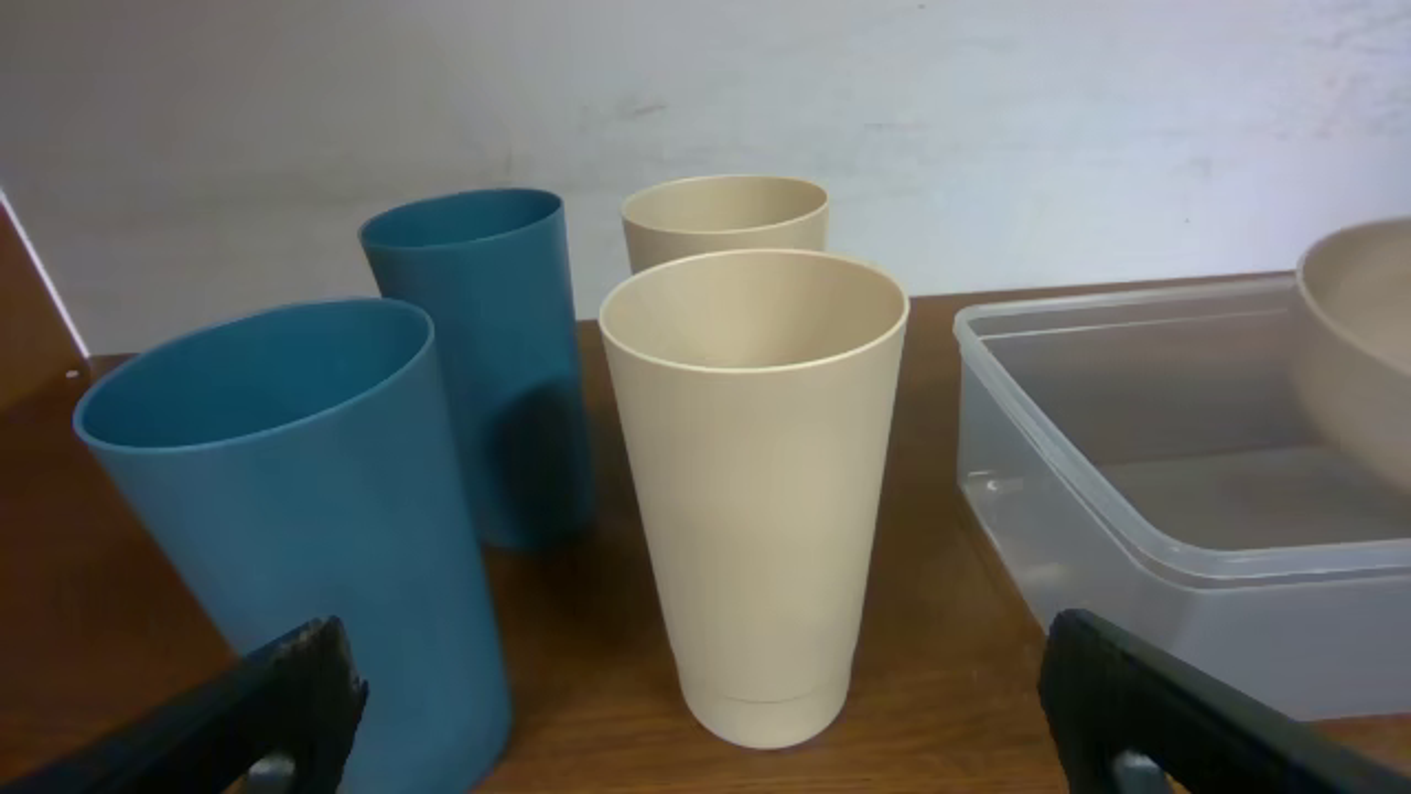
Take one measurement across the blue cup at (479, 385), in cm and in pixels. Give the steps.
Real size ≈ 17.6 cm
Edge pixels: (458, 195), (497, 544)
Size in the image = √((497 − 458)² + (544 − 195)²) = 351 px
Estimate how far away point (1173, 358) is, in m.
0.378
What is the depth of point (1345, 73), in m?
0.548
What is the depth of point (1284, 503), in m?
0.364
